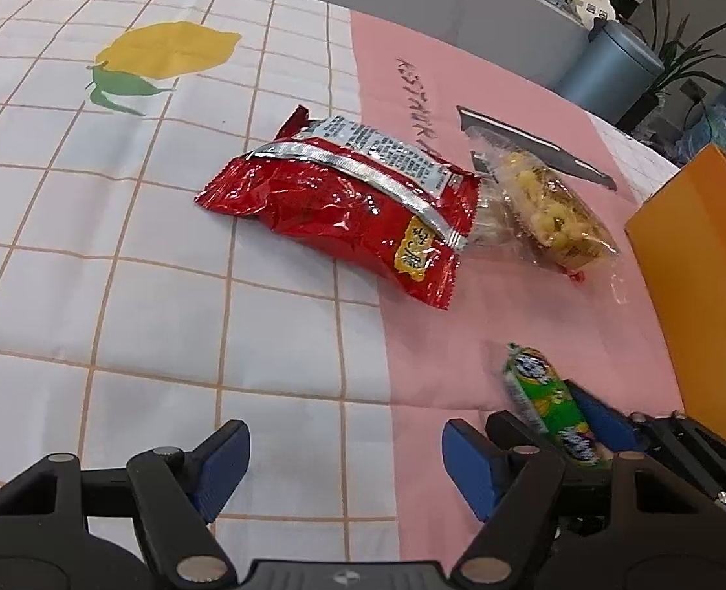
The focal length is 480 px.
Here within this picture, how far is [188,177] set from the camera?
0.751 ft

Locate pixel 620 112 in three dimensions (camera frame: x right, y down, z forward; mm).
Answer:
(891, -640, 1413)

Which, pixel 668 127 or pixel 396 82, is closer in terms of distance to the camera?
pixel 396 82

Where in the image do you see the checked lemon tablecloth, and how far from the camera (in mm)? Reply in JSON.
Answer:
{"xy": [19, 205], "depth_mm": 182}

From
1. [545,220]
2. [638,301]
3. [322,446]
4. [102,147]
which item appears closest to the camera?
[322,446]

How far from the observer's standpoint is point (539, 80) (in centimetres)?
154.3

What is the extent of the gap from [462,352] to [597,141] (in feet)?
1.204

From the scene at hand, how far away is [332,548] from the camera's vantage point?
163 mm

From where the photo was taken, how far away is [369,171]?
0.747 feet

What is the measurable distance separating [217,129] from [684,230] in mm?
344

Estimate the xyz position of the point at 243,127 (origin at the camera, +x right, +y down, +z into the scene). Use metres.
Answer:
(-0.069, -0.098, 0.263)

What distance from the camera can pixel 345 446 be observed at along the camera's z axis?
188mm

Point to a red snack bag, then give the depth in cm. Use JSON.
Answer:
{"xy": [343, 205], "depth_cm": 22.0}

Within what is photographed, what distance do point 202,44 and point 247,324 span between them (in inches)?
8.80

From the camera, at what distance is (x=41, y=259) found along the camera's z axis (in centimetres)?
17.4

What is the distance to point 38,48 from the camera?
239 mm

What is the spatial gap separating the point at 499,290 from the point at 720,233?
193 mm

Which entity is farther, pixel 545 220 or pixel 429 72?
pixel 429 72

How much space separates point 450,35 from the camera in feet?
4.594
